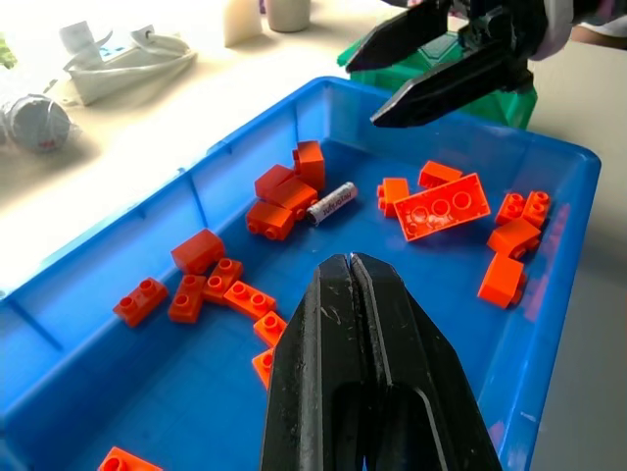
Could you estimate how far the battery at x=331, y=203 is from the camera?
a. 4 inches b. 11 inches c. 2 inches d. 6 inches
b
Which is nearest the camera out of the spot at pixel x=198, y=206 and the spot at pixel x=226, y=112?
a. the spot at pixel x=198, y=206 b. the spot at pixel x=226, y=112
a
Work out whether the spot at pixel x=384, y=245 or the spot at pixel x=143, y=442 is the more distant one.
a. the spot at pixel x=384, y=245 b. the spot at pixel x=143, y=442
a
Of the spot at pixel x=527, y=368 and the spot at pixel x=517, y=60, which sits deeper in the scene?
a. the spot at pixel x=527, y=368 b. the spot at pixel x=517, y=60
b
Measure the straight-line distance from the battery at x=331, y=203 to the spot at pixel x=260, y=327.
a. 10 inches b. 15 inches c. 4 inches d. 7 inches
c
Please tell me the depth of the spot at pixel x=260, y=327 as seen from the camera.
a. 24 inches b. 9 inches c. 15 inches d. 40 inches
b
